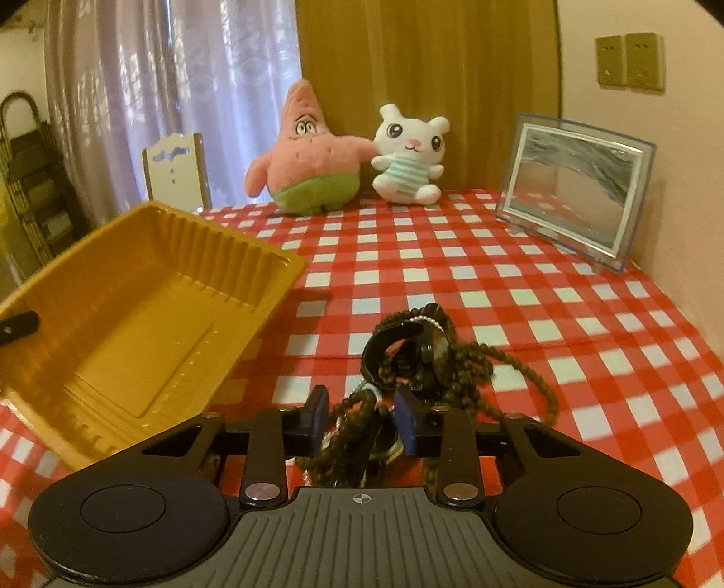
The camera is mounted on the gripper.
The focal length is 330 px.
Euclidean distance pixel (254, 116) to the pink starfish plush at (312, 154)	107.9 centimeters
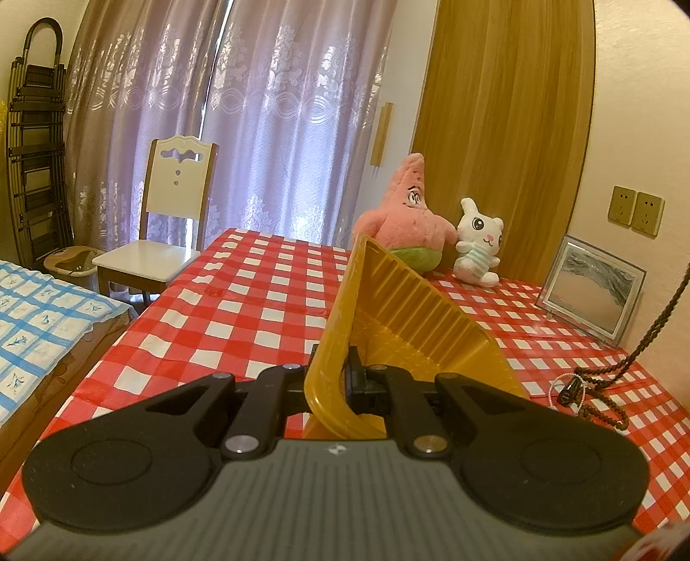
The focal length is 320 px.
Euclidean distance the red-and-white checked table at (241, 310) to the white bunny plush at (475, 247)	49.2 centimeters
